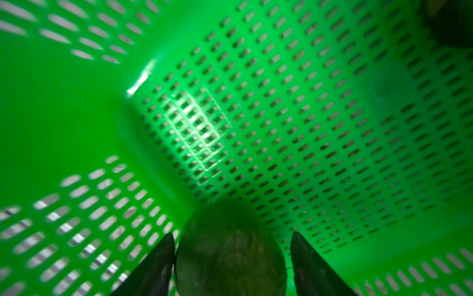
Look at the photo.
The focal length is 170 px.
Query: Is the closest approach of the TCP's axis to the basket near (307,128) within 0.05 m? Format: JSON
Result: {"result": false}
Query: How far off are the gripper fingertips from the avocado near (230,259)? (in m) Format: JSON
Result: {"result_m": 0.017}
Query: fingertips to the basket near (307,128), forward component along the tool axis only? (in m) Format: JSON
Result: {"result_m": 0.048}
